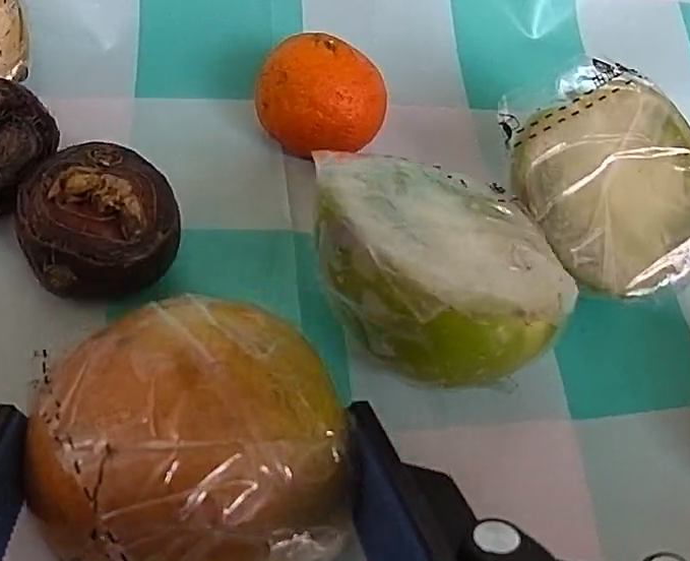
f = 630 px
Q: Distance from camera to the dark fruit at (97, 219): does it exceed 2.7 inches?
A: yes
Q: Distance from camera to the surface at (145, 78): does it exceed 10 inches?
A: no
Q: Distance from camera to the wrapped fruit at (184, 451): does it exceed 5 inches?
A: no
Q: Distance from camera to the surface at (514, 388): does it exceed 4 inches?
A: yes
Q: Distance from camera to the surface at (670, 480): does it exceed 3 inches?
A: yes
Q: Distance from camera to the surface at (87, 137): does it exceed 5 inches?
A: yes
